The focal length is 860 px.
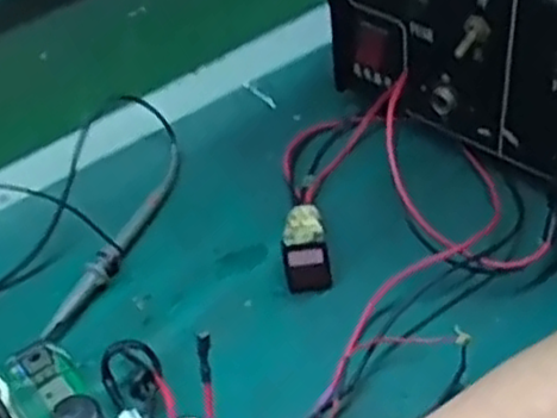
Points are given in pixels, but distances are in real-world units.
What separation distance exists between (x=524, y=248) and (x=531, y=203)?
1.07 inches

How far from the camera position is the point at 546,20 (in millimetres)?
438

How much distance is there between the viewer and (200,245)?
51.9cm

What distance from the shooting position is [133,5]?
27.39 inches

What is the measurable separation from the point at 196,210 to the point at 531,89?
8.35 inches

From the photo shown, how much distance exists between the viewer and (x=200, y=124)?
0.586m

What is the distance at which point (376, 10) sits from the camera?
0.523 meters

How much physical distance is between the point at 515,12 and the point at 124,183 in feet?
0.841

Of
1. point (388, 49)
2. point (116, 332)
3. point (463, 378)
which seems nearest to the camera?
point (463, 378)

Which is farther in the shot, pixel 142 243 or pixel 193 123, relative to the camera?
pixel 193 123

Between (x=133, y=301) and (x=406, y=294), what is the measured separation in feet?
0.510

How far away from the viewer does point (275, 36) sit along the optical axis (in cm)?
61.2

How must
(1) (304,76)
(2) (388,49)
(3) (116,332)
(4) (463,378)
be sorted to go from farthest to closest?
(1) (304,76)
(2) (388,49)
(3) (116,332)
(4) (463,378)

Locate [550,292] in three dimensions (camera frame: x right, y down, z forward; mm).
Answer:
(151, 46, 470)

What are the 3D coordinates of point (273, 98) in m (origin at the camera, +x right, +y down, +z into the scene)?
(-0.004, -0.077, 0.603)

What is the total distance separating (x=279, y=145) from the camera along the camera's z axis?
1.874 ft

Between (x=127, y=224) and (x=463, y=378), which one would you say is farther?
(x=127, y=224)

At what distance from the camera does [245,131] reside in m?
0.587

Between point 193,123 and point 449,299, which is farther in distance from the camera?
point 193,123

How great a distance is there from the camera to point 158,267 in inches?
20.03

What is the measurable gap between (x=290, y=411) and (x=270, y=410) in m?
0.011

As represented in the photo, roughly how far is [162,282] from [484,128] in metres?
0.213

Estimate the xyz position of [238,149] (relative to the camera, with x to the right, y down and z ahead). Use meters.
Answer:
(-0.026, -0.039, 0.575)
